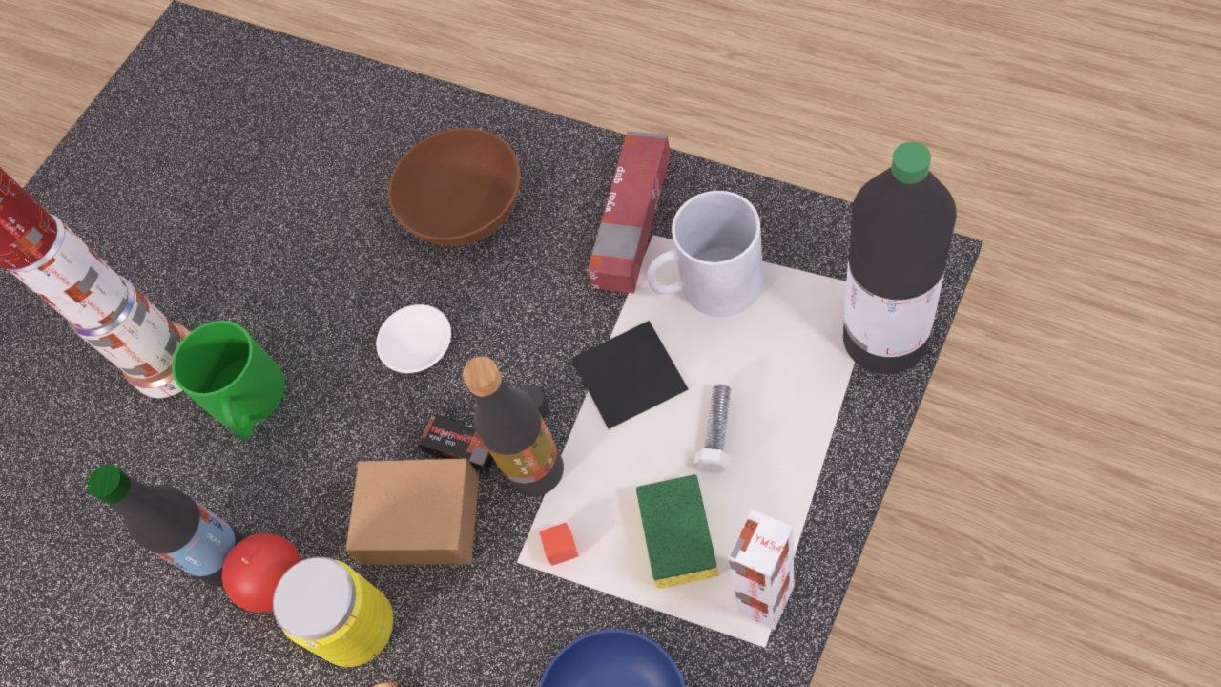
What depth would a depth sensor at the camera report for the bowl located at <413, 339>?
1.25m
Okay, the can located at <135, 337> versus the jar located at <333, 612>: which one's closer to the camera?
the jar
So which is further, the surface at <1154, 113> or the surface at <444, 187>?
the surface at <1154, 113>
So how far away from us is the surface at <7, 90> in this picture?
2.60m
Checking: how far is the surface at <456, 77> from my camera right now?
2.41m
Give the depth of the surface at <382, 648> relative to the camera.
1.09m
